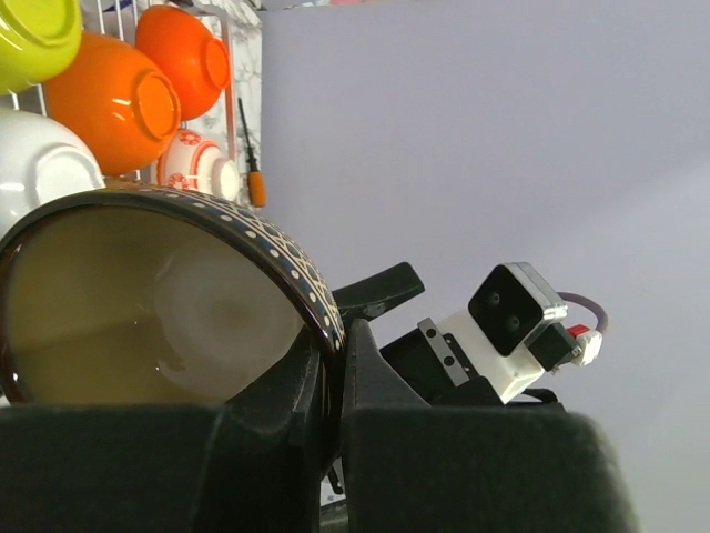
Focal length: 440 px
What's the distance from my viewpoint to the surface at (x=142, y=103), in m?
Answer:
0.346
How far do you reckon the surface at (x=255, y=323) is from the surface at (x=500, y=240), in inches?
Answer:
27.5
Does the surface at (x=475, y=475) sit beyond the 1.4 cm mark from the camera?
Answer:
Yes.
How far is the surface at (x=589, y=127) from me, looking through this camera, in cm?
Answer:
73.3
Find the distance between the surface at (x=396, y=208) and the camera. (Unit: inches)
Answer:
32.0
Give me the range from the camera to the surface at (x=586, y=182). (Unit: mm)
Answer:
742
